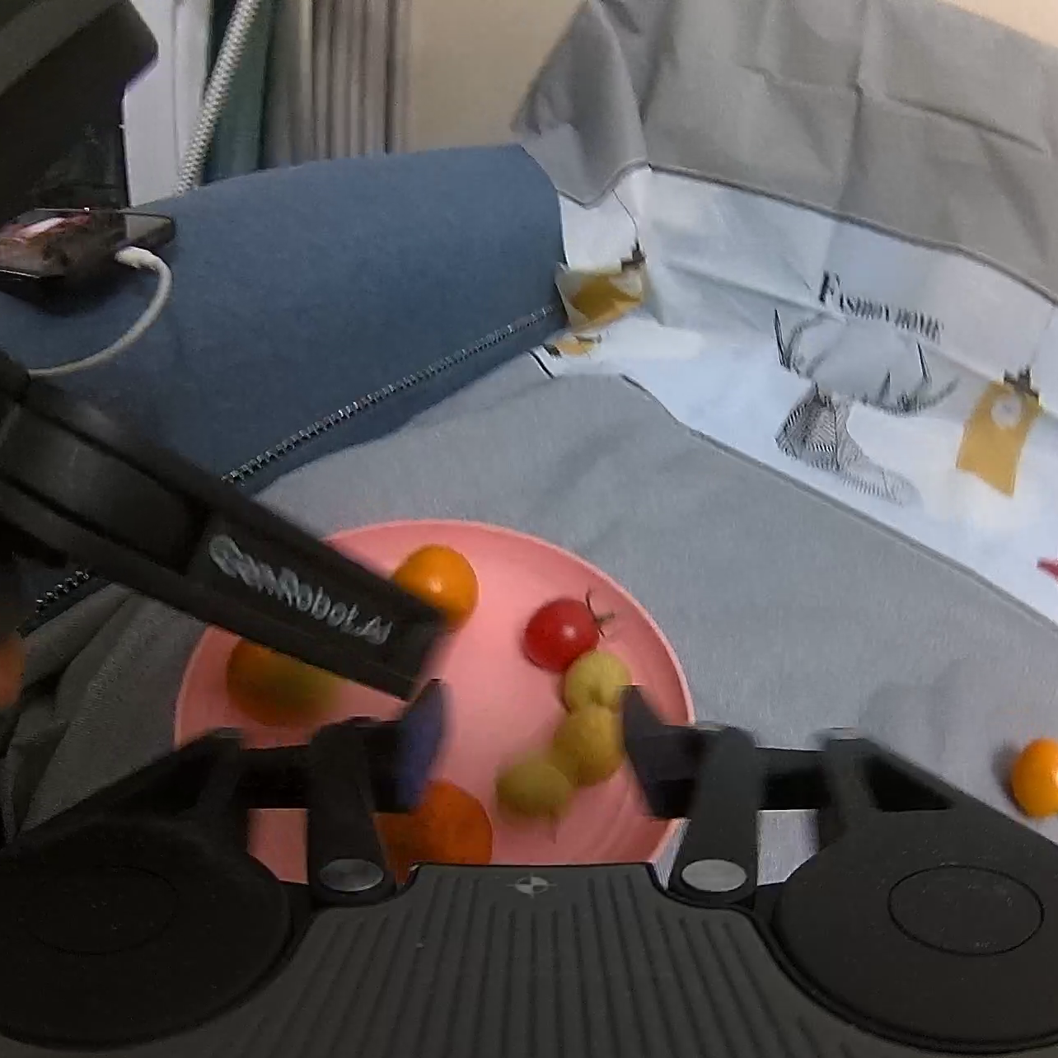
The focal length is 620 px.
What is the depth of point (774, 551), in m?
0.348
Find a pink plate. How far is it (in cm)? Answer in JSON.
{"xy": [505, 708], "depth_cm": 25.0}
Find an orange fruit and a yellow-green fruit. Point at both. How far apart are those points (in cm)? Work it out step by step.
Orange fruit: pixel (437, 574), depth ≈ 26.3 cm
Yellow-green fruit: pixel (596, 678), depth ≈ 24.5 cm
Offset in the image plane ≈ 7.9 cm
Depth offset = 26.3 − 24.5 = 1.8 cm
Straight-line distance = √(offset in the image plane² + depth offset²) = √(7.9² + 1.8²) = 8.1 cm
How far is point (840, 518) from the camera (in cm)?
37.8
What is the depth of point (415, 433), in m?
0.370
